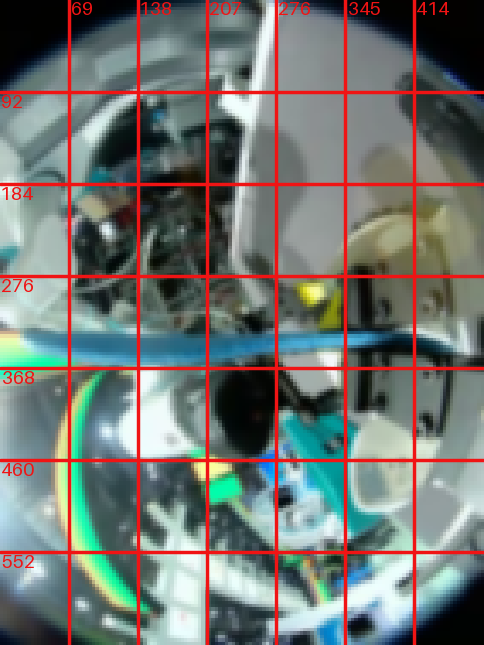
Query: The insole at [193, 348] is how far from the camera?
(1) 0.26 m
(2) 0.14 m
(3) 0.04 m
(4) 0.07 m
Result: 4
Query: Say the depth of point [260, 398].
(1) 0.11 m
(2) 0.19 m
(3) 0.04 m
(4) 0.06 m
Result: 2
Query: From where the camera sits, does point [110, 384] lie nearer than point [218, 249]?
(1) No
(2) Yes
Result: 1
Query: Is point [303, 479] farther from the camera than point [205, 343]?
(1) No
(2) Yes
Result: 2
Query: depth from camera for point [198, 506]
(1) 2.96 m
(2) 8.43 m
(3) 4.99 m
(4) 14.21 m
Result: 3
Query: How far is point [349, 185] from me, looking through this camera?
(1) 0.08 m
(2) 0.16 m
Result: 2
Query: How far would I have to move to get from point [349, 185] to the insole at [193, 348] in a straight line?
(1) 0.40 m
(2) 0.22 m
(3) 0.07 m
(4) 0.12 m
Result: 2
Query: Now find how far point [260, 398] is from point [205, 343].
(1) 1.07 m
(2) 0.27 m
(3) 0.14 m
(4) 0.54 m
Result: 3
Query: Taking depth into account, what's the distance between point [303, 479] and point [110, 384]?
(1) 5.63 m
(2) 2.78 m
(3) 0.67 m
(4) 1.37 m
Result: 1
